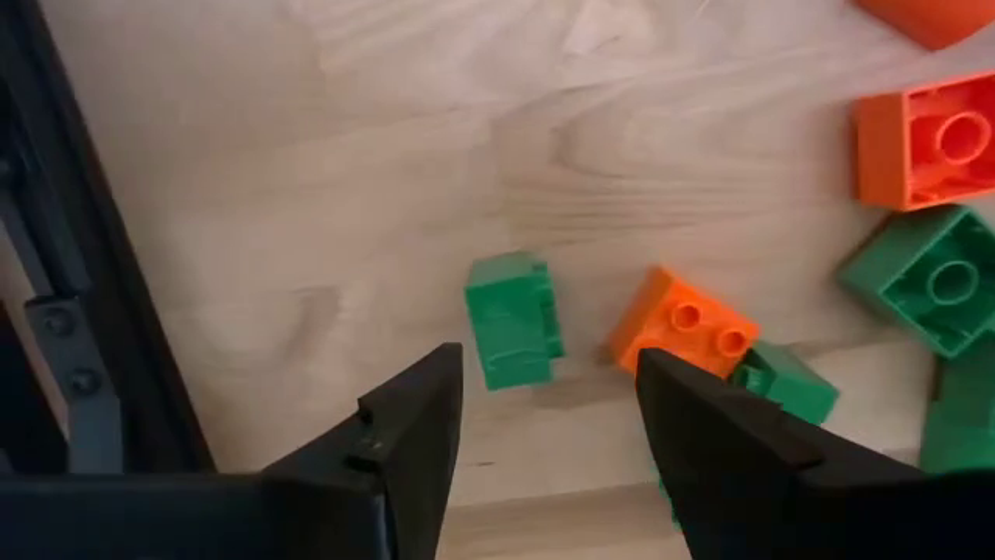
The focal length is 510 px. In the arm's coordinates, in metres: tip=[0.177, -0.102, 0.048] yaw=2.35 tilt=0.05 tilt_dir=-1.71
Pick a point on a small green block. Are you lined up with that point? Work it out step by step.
Small green block: at (510, 318)
Going straight down, the gripper lands at: (542, 317)
Offset right in the picture ≈ -0.009 m
Offset up in the picture ≈ -0.001 m
Picture right, in the arm's axes = (cos(yaw), sin(yaw)) = (cos(2.35), sin(2.35)) = (-0.703, 0.711)
Picture up, in the arm's axes = (-sin(yaw), cos(yaw)) = (-0.711, -0.703)
Move = offset right × picture right + offset up × picture up = -0.009 × (-0.703, 0.711) + (-0.001) × (-0.711, -0.703) = (0.007, -0.006) m
Target = tip + move = (0.177, -0.102) + (0.007, -0.006) = (0.184, -0.108) m
Length of the move = √(0.007² + (-0.006)²) = 0.009 m
Lined up (within 0.02 m)? 0.009 < 0.02, so yes
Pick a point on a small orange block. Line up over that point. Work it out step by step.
Small orange block: at (681, 321)
Going straight down, the gripper lands at: (542, 317)
Offset right in the picture ≈ 0.045 m
Offset up in the picture ≈ -0.008 m
Picture right, in the arm's axes = (cos(yaw), sin(yaw)) = (cos(2.35), sin(2.35)) = (-0.703, 0.711)
Picture up, in the arm's axes = (-sin(yaw), cos(yaw)) = (-0.711, -0.703)
Move = offset right × picture right + offset up × picture up = 0.045 × (-0.703, 0.711) + (-0.008) × (-0.711, -0.703) = (-0.026, 0.038) m
Target = tip + move = (0.177, -0.102) + (-0.026, 0.038) = (0.151, -0.064) m
Length of the move = √((-0.026)² + 0.038²) = 0.046 m
Lined up before moving (within 0.02 m)? 0.046 ≥ 0.02, so no
